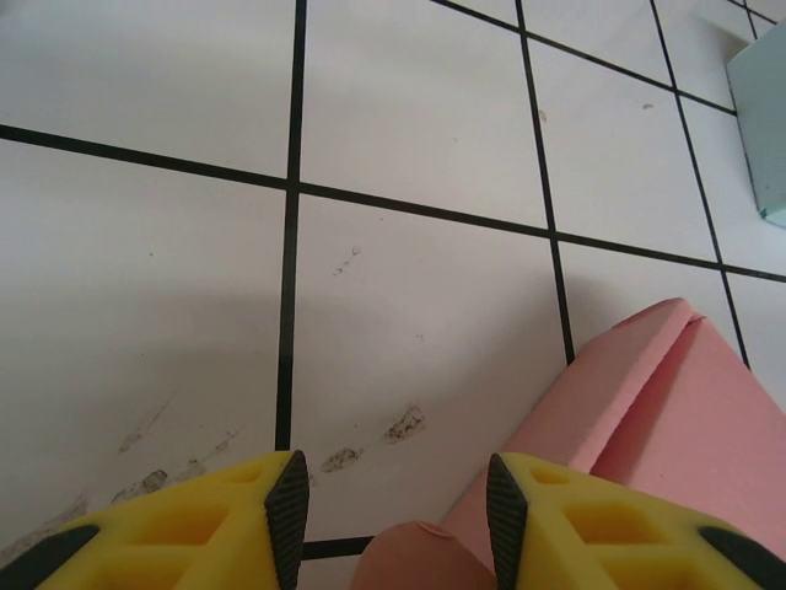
Taken left-right from the claw, the pink paper box at (658, 411) is located 0.064 m right.
The planar move that aligns the end effector with the light blue box at (757, 70) is 0.199 m right and 0.066 m up.
The approach depth from the fingertips to the pink paper box at (658, 411) is about 0.026 m.
